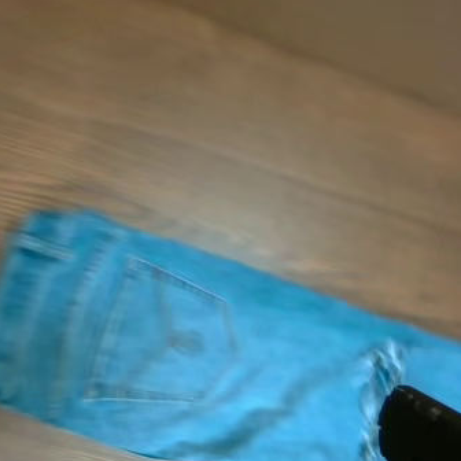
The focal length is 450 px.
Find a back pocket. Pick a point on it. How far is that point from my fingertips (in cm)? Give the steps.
Where the fingertips would meet: pixel (168, 401), depth ~ 9.5 cm
Back pocket: pixel (166, 345), depth ~ 47.4 cm
Ahead = object depth - fingertip depth = 47.4 - 9.5 = 37.9 cm
Right of the fingertips ~ -0.6 cm
Down from the fingertips ~ 7.4 cm
Straight-line distance = sqrt(ahead**2 + right**2 + down**2) = sqrt(37.9**2 + (-0.6)**2 + 7.4**2) = 38.6 cm
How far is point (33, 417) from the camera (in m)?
0.440
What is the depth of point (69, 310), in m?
0.461
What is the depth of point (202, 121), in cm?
52.4
